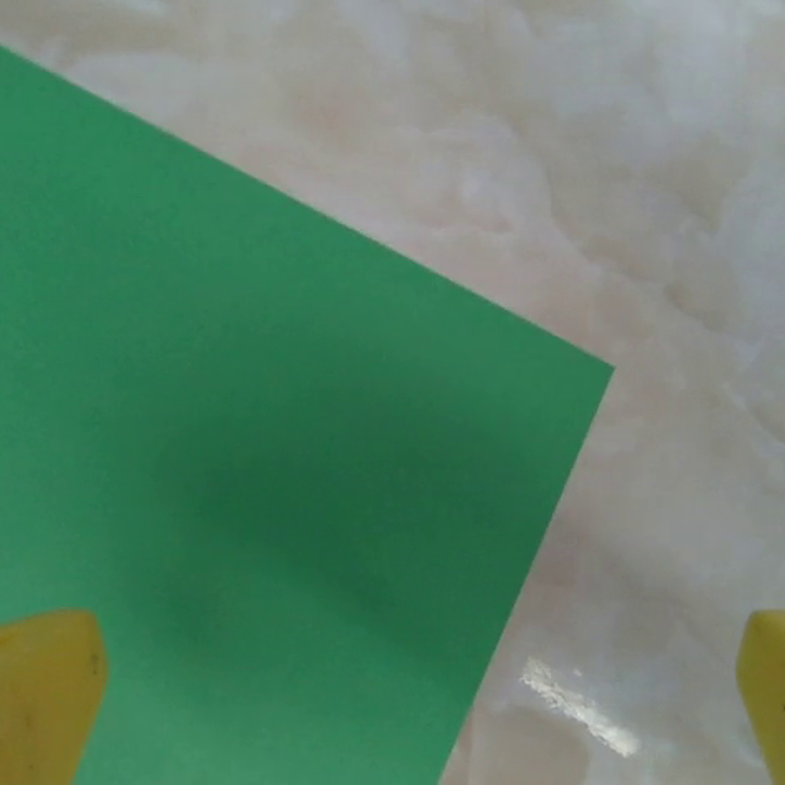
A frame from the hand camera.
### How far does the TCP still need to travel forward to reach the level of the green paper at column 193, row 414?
Approximately 2.2 in

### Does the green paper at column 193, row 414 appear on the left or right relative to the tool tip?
Left

